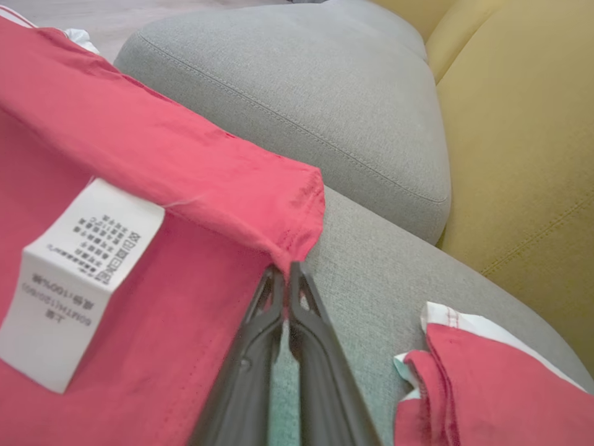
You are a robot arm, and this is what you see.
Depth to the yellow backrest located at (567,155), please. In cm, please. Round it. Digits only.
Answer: 35
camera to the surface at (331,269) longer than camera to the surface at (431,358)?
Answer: yes
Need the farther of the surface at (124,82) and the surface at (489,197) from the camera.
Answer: surface at (489,197)
